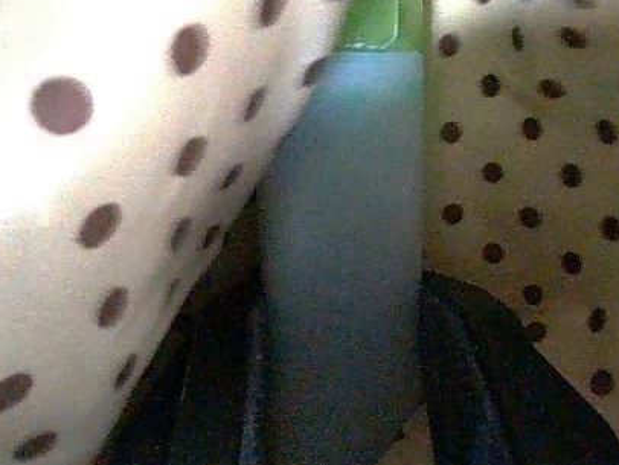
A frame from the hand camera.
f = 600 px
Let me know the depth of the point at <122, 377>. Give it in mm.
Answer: I'd estimate 72 mm.
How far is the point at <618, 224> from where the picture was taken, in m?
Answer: I'd estimate 0.088 m.
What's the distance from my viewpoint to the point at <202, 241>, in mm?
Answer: It's 77 mm away.
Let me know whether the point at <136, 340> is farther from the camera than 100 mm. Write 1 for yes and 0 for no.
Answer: 0
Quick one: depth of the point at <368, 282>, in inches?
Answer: Roughly 3.4 in.
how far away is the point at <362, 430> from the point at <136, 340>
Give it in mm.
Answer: Somewhere around 39 mm.
